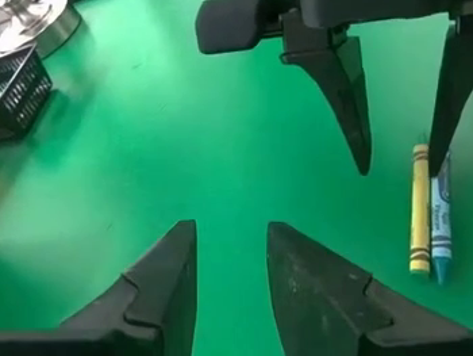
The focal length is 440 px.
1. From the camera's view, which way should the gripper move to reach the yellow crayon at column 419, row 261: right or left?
right
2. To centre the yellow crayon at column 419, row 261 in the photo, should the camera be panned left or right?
right
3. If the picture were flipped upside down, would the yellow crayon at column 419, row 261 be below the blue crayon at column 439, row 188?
no
